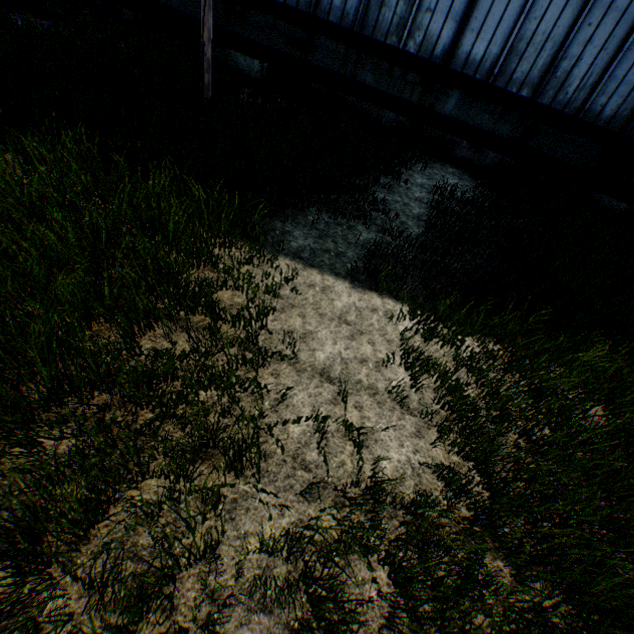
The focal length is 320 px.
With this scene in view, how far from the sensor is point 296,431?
3.21m

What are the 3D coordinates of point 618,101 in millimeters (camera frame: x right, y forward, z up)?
(8871, 9357, 6337)

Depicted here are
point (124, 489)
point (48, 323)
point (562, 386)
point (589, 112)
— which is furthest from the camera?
point (589, 112)

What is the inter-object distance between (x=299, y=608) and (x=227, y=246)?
418 centimetres

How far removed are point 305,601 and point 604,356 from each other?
5.42 meters

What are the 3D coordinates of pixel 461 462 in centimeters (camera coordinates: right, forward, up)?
(156, 344, -156)

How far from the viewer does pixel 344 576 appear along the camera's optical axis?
2521 mm

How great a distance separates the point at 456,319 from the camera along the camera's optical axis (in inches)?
187

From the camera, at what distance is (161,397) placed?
2.78 meters

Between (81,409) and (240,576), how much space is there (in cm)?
194

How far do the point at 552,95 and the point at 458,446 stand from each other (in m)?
11.6

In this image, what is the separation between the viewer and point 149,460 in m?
2.60

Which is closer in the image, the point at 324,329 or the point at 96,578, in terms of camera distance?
the point at 96,578

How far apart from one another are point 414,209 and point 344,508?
6607 millimetres

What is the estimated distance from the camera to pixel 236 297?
4.20 metres

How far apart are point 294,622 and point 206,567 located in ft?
2.41

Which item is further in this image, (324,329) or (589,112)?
(589,112)

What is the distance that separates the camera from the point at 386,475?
3.14 metres

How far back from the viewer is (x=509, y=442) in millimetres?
3778

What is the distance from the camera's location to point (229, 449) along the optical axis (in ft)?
9.20

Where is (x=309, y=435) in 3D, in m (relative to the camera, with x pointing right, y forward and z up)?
(-0.07, 3.22, -1.18)

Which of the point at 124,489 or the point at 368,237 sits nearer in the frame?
the point at 124,489

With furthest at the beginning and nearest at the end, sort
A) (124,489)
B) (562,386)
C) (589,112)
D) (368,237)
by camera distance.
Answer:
(589,112) → (368,237) → (562,386) → (124,489)
